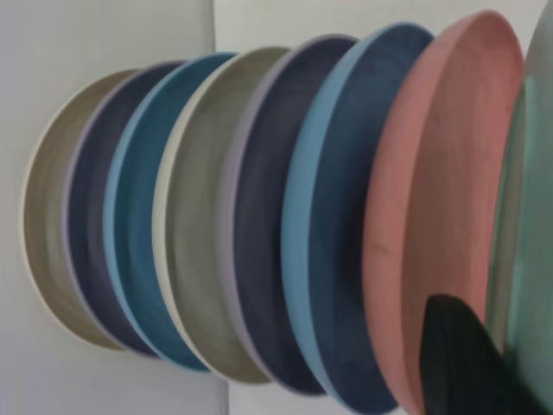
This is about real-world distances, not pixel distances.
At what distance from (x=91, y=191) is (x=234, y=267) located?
11.0cm

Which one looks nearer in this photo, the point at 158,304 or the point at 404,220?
the point at 404,220

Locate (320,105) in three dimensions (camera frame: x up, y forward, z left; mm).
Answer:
(48, 235, -17)

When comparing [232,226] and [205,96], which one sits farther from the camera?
[205,96]

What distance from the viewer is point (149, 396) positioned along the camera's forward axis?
0.48 meters

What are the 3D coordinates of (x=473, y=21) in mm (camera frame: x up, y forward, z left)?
(84, 233, -83)

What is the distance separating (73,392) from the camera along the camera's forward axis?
17.46 inches

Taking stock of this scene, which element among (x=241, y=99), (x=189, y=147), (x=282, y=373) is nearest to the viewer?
(x=282, y=373)

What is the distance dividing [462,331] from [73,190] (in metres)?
0.24

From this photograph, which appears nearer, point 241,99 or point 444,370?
point 444,370

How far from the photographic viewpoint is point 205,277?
265 mm

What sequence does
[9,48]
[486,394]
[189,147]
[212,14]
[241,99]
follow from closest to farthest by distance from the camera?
[486,394] → [189,147] → [241,99] → [9,48] → [212,14]

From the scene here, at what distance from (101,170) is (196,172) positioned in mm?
62

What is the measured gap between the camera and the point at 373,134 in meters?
0.25

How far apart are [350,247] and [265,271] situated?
0.129ft

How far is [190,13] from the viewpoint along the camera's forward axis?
508 millimetres

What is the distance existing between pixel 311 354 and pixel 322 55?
0.15m

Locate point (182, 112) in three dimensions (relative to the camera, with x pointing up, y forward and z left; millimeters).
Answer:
(51, 270, 51)

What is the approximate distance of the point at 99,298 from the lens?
0.29 m

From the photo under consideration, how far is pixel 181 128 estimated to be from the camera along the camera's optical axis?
0.860 feet

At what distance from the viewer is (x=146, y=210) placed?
27.0 centimetres

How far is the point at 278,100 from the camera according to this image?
0.25 m

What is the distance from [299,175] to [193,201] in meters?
0.07
